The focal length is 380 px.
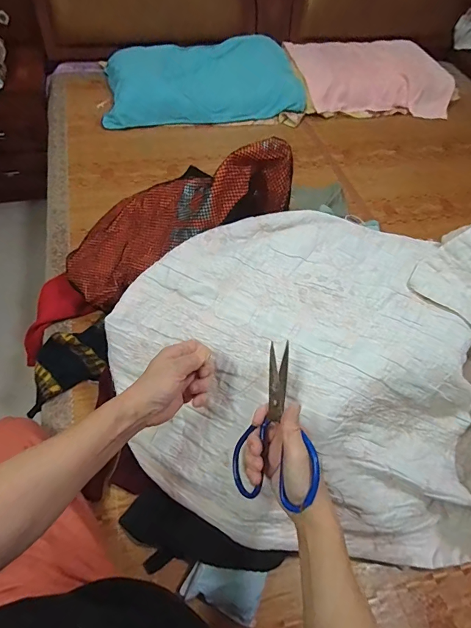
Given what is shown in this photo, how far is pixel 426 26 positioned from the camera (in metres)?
1.698

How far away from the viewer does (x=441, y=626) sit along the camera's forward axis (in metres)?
0.581

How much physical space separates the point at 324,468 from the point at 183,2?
5.438 feet

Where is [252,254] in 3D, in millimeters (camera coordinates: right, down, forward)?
(27, -93, 603)

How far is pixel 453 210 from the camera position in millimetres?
1157

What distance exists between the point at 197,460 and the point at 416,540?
1.207ft

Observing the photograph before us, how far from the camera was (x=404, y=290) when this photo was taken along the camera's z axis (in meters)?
0.563

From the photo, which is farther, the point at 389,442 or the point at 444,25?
the point at 444,25

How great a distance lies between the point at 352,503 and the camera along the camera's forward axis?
531 millimetres

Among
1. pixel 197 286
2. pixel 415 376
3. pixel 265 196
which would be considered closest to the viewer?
pixel 415 376

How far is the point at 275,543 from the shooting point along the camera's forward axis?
571 millimetres

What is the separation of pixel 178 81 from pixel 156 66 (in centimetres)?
10.0

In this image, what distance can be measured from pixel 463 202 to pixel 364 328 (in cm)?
92.1

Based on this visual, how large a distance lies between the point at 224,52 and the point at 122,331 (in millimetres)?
1326

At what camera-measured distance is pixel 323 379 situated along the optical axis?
50.1cm

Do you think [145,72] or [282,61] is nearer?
[145,72]

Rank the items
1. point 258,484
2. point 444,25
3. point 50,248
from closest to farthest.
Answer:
point 258,484 → point 50,248 → point 444,25

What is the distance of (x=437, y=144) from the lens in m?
1.353

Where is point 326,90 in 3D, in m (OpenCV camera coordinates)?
(0.335, -0.828, 1.421)

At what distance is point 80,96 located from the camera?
1338 mm

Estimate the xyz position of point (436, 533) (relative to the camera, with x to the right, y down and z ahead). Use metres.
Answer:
(0.317, 0.346, 0.621)

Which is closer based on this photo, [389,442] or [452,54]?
[389,442]

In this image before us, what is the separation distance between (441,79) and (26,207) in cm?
176.0
